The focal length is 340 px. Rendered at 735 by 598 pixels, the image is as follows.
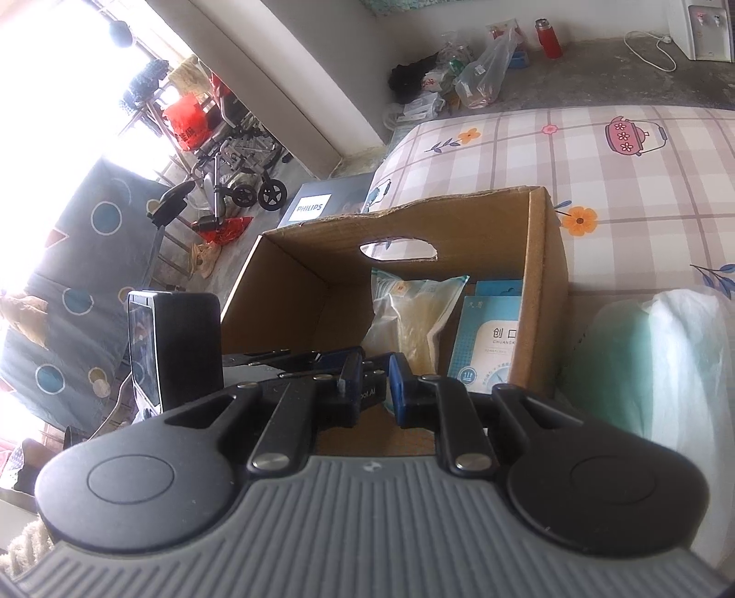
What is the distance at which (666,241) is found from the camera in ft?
0.742

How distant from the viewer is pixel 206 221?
5.140 ft

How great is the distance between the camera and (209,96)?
1773mm

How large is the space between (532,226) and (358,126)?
1.452m

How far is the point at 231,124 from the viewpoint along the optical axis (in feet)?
4.998

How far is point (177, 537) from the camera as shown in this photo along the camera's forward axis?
0.112ft

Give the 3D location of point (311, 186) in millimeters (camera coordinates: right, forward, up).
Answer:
(-129, 714, 201)

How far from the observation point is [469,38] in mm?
1356

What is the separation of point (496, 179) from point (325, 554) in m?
0.417

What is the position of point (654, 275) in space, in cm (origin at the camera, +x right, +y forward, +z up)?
(24.3, 22.3, 0.3)

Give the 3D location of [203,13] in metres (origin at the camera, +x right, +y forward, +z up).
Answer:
(-0.718, 1.001, 1.134)

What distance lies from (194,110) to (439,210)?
1.977m

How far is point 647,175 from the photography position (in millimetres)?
262

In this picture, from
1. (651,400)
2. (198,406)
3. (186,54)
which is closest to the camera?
(198,406)

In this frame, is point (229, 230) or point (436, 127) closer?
point (436, 127)

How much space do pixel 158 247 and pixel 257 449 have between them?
2400 mm

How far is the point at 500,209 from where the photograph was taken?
22.3 centimetres

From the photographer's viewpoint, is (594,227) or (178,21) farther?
(178,21)

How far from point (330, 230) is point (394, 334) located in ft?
0.372

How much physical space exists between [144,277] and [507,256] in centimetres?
231.5

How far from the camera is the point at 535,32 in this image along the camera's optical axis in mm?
1176

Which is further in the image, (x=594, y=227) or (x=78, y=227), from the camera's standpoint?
(x=78, y=227)

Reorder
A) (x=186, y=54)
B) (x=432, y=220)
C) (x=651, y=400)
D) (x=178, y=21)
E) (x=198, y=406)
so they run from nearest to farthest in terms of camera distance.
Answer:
(x=198, y=406), (x=651, y=400), (x=432, y=220), (x=178, y=21), (x=186, y=54)
